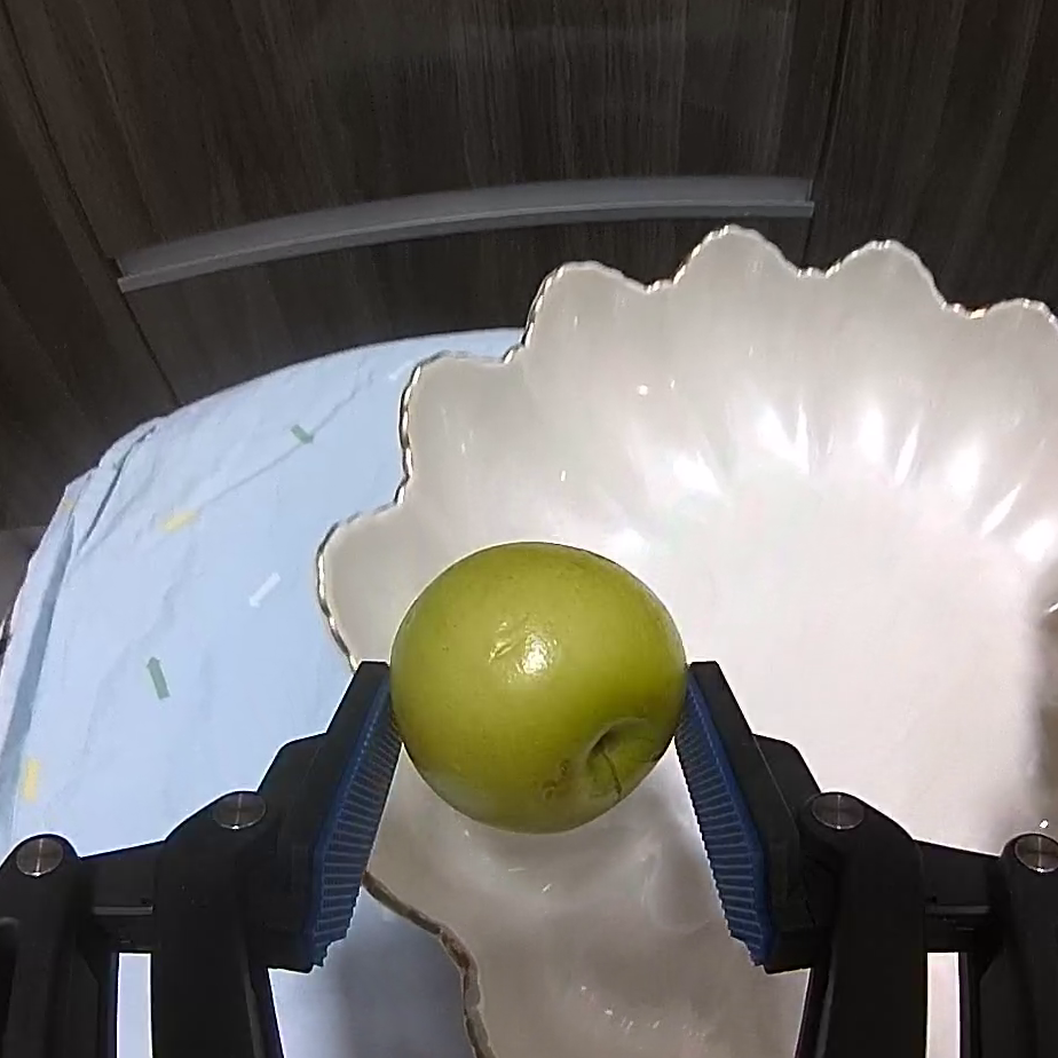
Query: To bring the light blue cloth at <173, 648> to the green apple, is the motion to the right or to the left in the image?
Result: Right.
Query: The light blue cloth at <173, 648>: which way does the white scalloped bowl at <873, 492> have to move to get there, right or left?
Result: Left.
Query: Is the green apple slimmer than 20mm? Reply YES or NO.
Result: NO.
